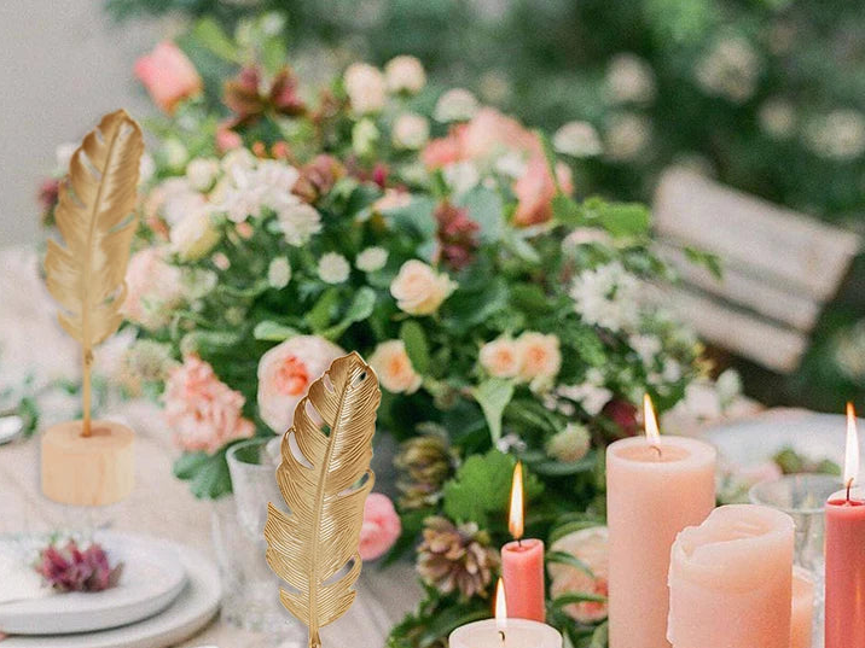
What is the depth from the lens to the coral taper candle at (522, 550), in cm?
191.8
